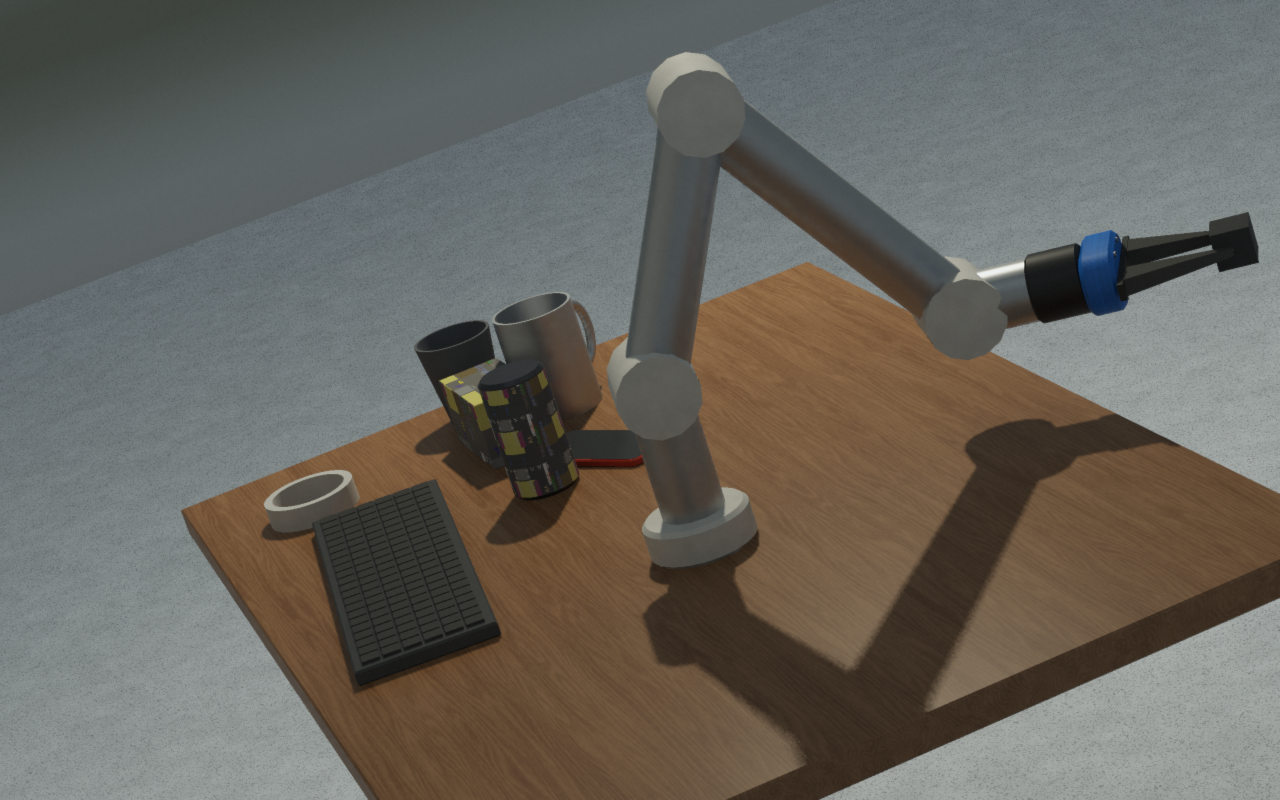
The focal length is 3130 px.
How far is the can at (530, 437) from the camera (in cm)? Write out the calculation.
True size ≈ 13.3 cm
Edge pixels: (506, 364), (550, 496)
Size in the image = √((550 − 506)² + (496 − 364)²) = 139 px
Depth = focal length × true size / size in the image = 3130 × 13.3 / 139 = 299.5 cm
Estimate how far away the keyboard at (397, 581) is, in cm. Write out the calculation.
True size ≈ 12.8 cm
Edge pixels: (335, 604), (468, 556)
Size in the image = √((468 − 335)² + (604 − 556)²) = 141 px
Depth = focal length × true size / size in the image = 3130 × 12.8 / 141 = 284.1 cm
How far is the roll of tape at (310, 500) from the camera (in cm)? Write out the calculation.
True size ≈ 9.1 cm
Edge pixels: (269, 517), (354, 483)
Size in the image = √((354 − 269)² + (517 − 483)²) = 92 px
Depth = focal length × true size / size in the image = 3130 × 9.1 / 92 = 309.6 cm
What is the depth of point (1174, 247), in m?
2.751
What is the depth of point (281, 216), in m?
7.584
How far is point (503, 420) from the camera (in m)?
2.964
